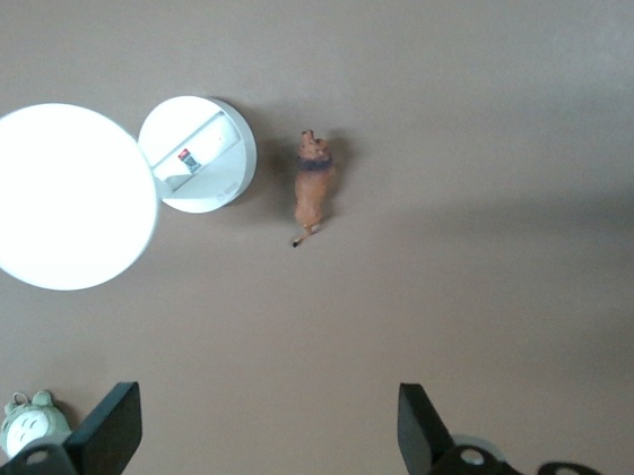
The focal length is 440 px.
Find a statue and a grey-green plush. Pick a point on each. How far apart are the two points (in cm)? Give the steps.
Statue: pixel (312, 186), depth: about 40.3 cm
Grey-green plush: pixel (31, 423), depth: about 58.6 cm
Offset in the image plane: about 47.7 cm
Depth offset = 58.6 - 40.3 = 18.3 cm
Total distance = sqrt(offset in the image plane^2 + depth offset^2) = sqrt(47.7^2 + 18.3^2) = 51.1 cm
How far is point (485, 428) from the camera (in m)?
0.507
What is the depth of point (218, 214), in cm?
49.5
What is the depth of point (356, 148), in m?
0.444
